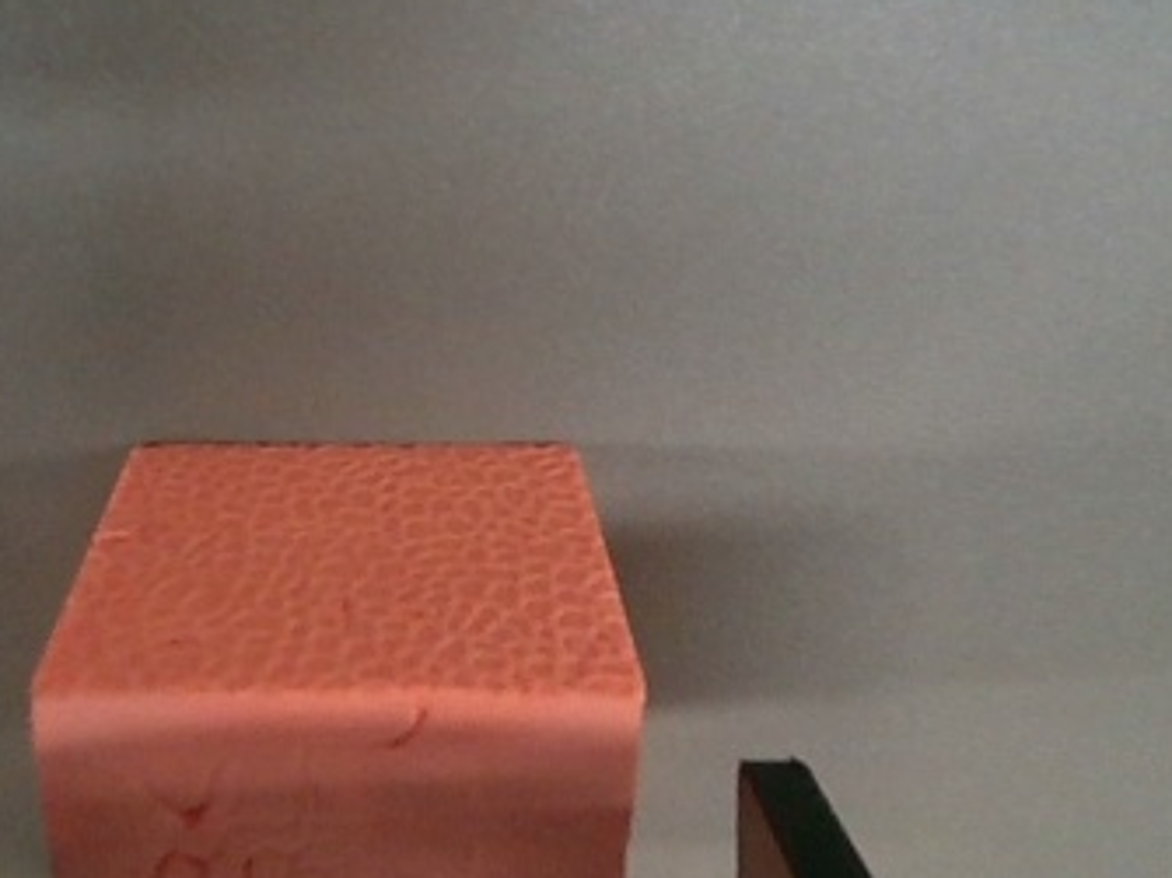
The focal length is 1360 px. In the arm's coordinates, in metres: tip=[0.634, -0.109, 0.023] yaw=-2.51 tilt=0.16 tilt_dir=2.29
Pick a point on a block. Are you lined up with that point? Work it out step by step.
Block: pixel (341, 676)
Going straight down, the gripper lands at: (343, 791)
Error right in the image ≈ 0.002 m
Error up in the image ≈ 0.032 m
Image right, in the arm's axes = (cos(yaw), sin(yaw)) = (cos(-2.51), sin(-2.51)) = (-0.807, -0.590)
Image up, in the arm's axes = (-sin(yaw), cos(yaw)) = (0.590, -0.807)
Move = error right × image right + error up × image up = 0.002 × (-0.807, -0.590) + 0.032 × (0.590, -0.807) = (0.017, -0.027) m
Target = tip + move = (0.634, -0.109) + (0.017, -0.027) = (0.651, -0.136) m
Length of the move = √(0.017² + (-0.027)²) = 0.032 m
Lined up (within 0.02 m)? 0.032 ≥ 0.02, so no
